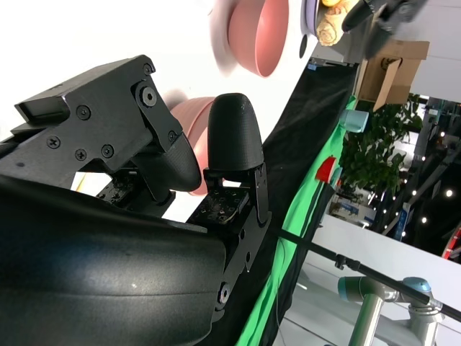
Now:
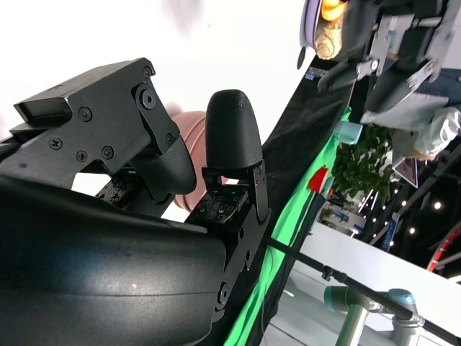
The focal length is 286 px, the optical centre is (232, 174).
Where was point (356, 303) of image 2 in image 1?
[370, 292]
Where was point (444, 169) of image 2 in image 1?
[453, 155]
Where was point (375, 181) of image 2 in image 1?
[384, 171]
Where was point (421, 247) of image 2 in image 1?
[434, 236]
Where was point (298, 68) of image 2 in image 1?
[301, 57]
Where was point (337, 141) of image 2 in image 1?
[343, 130]
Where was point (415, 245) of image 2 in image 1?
[428, 234]
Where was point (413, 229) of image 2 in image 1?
[424, 218]
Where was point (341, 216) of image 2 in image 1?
[350, 209]
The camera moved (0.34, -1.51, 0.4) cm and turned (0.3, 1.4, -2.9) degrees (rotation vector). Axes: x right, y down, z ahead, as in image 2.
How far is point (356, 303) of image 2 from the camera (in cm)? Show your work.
Same point in image 1: (370, 292)
Lens distortion: small
With the camera's turn undone = (370, 292) rotated by (-0.3, -1.4, 2.9) degrees = (356, 299)
Shift in y = 299 - 303 = -4 px, too small to triangulate
Depth ≈ 151.4 cm
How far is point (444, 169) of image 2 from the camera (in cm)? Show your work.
Same point in image 1: (453, 155)
Lens distortion: small
With the camera's turn undone = (453, 155) rotated by (-0.3, -1.4, 2.9) degrees = (443, 168)
Shift in x = 443 - 444 = -1 px, too small to triangulate
Depth ≈ 386.0 cm
